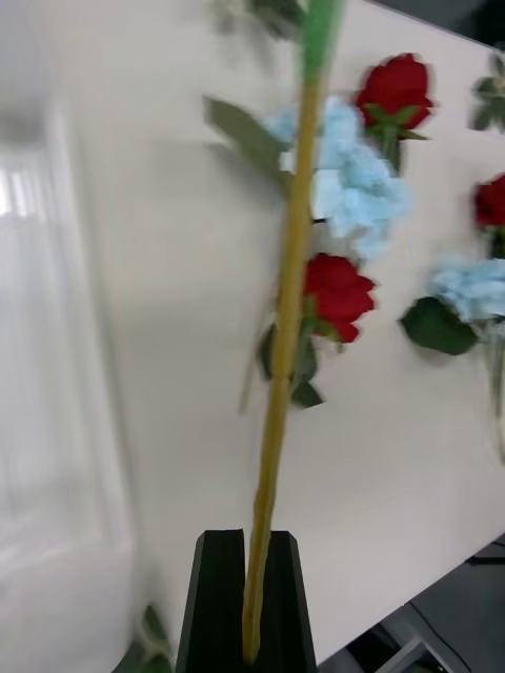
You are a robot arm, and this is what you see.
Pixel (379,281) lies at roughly 0.488 metres from the camera.
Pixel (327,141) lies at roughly 0.337 metres from the camera.
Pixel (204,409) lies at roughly 0.369 metres from the camera.
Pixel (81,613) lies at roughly 0.234 metres from the camera.
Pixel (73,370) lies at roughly 0.304 metres from the camera.
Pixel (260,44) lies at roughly 0.423 metres from the camera.
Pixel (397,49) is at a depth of 0.532 metres.
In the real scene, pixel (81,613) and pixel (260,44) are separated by 0.511 metres, point to point.
